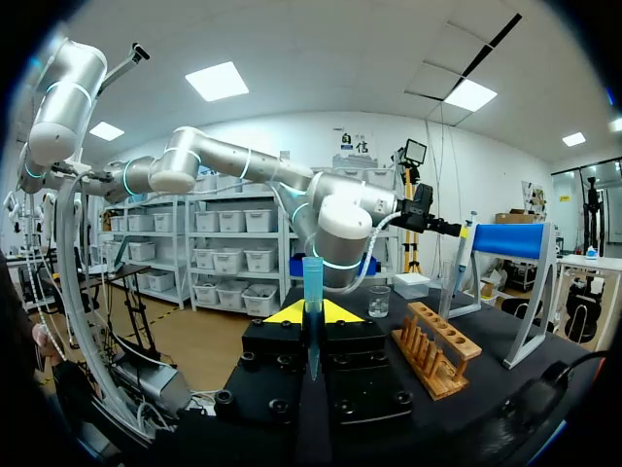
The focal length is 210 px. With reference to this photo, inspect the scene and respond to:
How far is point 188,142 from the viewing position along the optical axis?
0.445 meters

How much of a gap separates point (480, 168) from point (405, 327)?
11.435 feet

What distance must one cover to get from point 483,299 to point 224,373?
2.506m

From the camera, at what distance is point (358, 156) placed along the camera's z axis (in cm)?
251.4

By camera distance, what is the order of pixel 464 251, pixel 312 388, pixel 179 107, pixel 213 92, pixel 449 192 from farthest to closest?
pixel 449 192 > pixel 179 107 > pixel 213 92 > pixel 464 251 > pixel 312 388

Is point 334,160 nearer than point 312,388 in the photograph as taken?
No

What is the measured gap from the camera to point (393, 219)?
426 millimetres

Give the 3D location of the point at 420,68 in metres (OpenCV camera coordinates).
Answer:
(1.091, -1.645, 1.436)

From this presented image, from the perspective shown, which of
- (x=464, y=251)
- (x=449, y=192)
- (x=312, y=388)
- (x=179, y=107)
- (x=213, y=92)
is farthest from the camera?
(x=449, y=192)

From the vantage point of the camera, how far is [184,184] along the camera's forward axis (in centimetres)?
45.9

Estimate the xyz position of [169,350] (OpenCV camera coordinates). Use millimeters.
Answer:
(-1213, 1028, 1148)

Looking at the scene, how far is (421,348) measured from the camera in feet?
0.934

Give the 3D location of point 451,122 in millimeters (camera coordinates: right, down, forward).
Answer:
(2149, -1656, 2392)

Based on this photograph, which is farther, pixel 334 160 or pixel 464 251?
pixel 334 160

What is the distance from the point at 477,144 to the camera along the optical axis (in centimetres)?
246.4

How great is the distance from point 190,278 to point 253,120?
2.292 m

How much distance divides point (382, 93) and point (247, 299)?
2.803m

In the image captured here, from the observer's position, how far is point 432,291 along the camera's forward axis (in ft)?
2.282

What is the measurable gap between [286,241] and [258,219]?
0.380 m

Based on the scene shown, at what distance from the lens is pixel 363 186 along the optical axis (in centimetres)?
43.3

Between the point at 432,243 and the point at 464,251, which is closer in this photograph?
the point at 464,251

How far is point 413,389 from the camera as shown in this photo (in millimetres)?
226

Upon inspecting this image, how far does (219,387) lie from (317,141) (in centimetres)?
278.5
